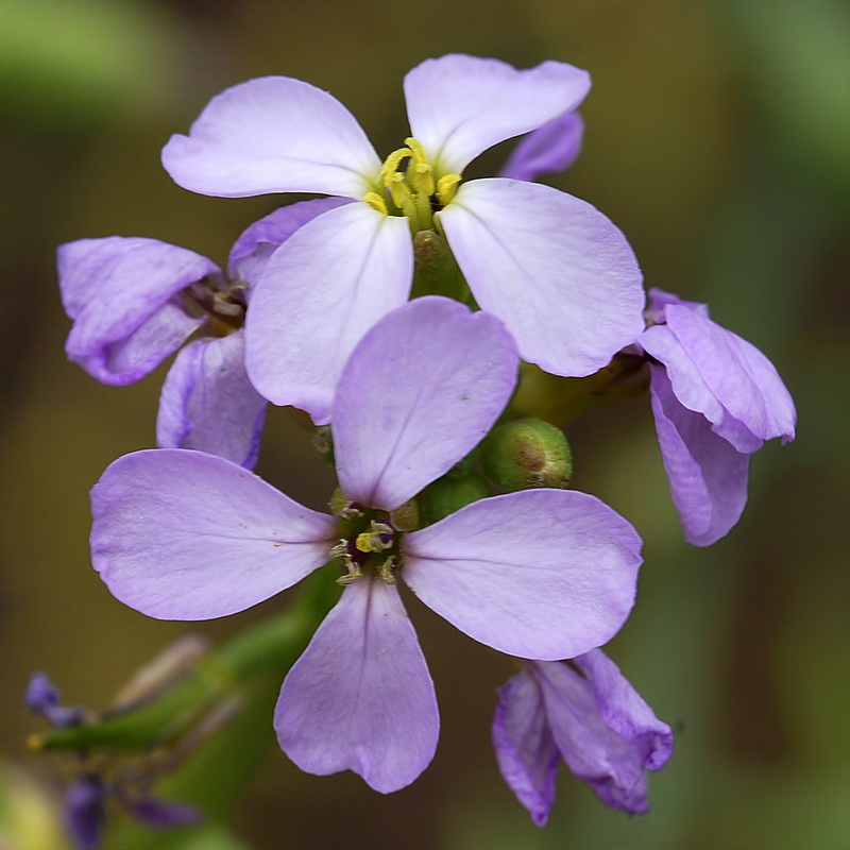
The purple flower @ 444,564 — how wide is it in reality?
20 millimeters.
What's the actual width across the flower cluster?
31 millimeters.
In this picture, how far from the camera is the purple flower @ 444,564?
63 millimeters.
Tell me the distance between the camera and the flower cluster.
62 millimeters.
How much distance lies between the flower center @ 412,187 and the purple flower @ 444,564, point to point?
17 millimeters.
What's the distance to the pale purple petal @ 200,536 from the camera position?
62 millimeters.
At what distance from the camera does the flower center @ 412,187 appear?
70 millimeters.
